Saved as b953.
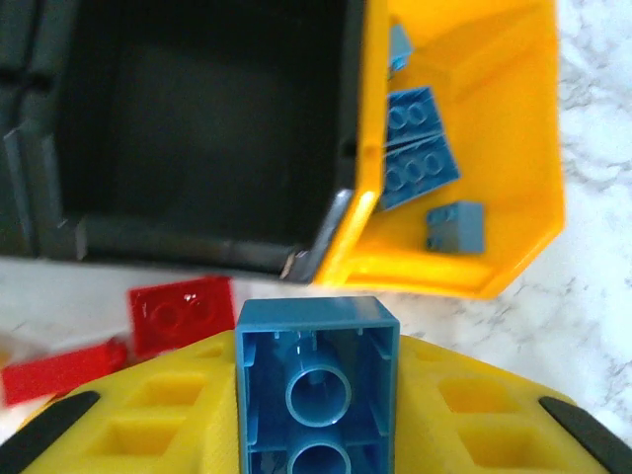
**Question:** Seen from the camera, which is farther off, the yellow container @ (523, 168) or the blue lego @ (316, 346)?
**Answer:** the yellow container

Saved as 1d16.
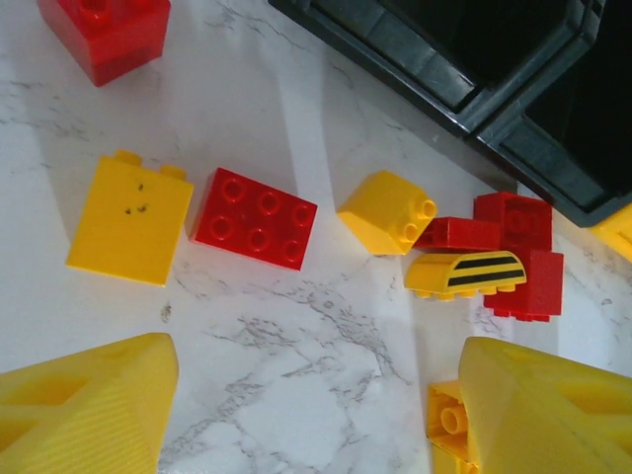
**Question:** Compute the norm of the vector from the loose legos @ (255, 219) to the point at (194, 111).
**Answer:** 58 millimetres

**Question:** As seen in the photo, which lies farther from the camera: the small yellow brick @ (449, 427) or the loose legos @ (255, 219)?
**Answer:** the small yellow brick

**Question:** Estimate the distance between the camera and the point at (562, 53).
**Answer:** 174 millimetres

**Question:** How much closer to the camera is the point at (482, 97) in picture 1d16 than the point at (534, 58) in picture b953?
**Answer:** 29 millimetres

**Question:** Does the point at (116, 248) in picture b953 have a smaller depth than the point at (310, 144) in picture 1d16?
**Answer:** yep

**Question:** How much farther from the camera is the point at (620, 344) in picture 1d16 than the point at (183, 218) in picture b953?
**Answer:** 111 millimetres

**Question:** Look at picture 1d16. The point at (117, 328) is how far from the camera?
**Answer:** 156 millimetres

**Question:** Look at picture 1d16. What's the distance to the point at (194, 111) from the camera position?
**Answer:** 172 millimetres

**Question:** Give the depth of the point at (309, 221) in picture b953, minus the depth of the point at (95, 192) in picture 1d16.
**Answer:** 55 millimetres

